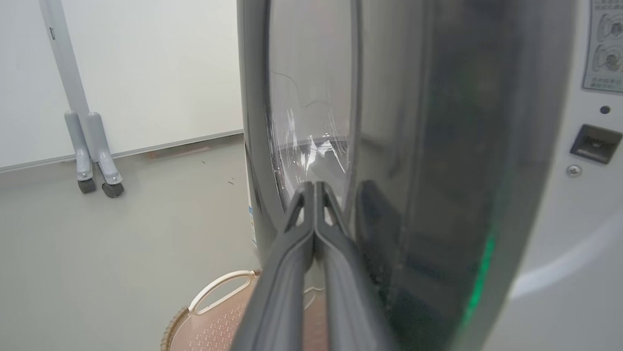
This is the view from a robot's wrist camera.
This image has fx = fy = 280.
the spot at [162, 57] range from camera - 41 inches
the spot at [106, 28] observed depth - 36 inches
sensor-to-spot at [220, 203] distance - 36 inches
